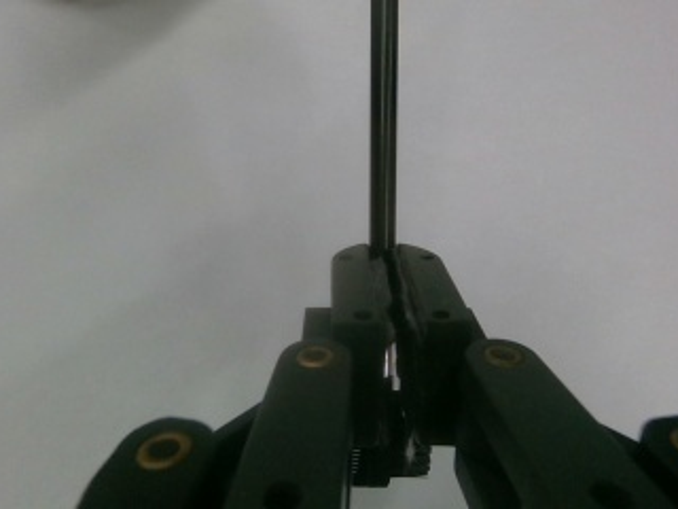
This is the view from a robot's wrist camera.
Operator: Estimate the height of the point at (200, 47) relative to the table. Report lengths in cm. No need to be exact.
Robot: Roughly 0 cm.
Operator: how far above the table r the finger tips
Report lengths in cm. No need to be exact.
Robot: Roughly 4 cm.
